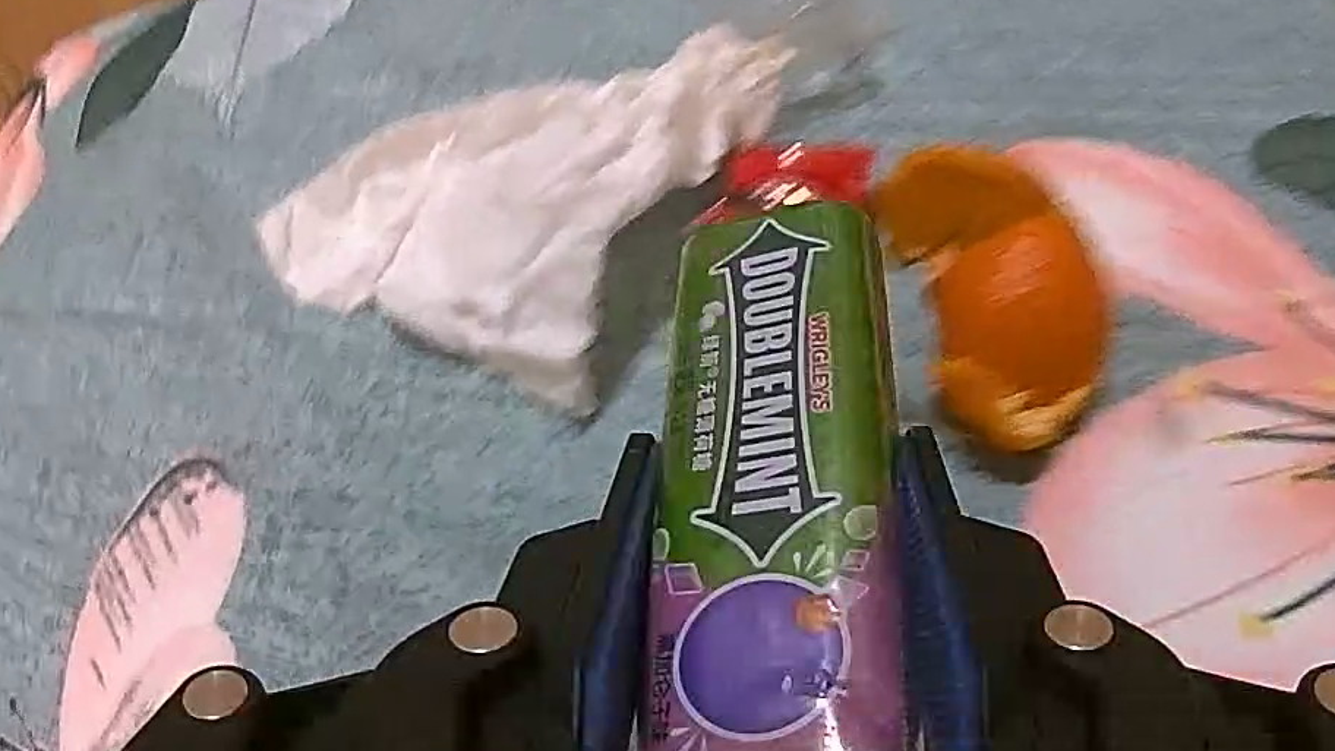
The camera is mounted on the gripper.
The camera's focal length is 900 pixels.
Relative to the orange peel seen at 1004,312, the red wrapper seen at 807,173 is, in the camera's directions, 36mm left, 29mm up and 34mm forward.
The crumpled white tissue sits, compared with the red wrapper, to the left in the photo.
